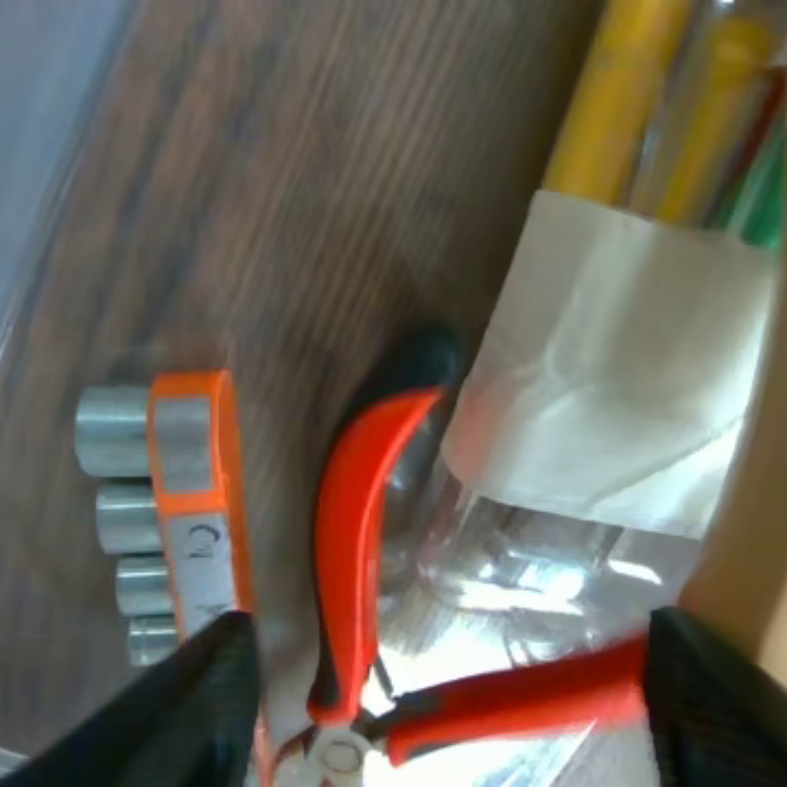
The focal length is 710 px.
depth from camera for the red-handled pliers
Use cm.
13.1 cm
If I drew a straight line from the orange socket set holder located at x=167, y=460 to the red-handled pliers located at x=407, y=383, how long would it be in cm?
4.4 cm
